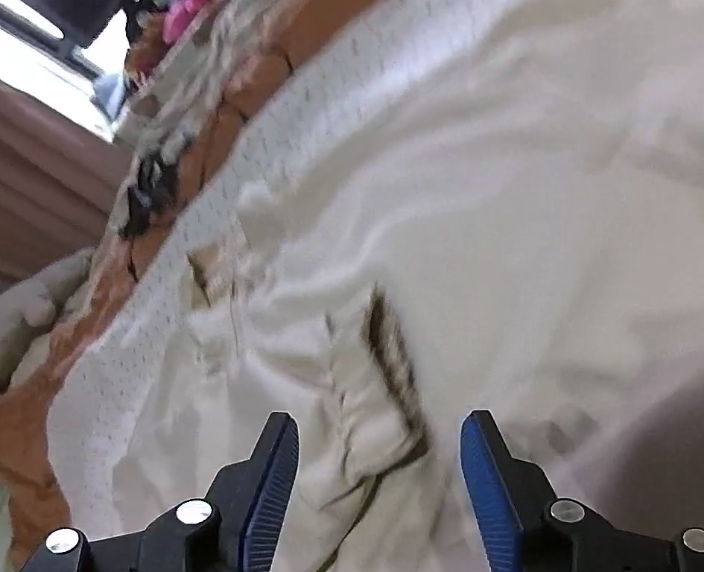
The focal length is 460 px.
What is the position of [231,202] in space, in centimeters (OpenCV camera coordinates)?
(-16.1, -11.2, 59.1)

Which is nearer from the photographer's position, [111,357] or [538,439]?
[538,439]

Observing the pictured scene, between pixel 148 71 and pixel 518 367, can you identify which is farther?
pixel 148 71

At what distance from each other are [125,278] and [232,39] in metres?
0.515

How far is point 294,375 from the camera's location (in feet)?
1.067

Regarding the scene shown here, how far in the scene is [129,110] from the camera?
134.1 centimetres

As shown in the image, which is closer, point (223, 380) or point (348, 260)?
point (348, 260)

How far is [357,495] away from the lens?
0.696 ft

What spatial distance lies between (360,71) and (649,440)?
496 millimetres

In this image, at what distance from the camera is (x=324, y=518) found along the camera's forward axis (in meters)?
0.219

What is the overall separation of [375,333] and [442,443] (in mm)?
90

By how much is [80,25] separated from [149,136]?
2.770ft

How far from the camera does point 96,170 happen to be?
1334 mm

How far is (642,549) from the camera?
6.4 centimetres

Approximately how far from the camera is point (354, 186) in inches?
15.69

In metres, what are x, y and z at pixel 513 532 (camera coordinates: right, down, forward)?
(0.029, 0.045, 0.071)

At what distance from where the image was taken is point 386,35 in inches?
19.46
